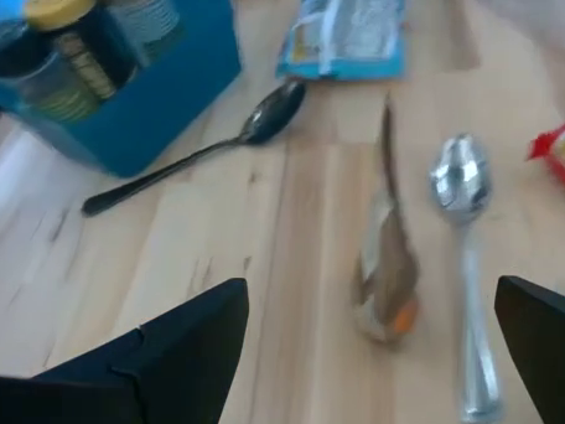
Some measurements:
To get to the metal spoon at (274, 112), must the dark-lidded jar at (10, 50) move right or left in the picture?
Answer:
right
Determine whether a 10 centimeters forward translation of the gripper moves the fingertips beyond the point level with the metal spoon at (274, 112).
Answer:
no
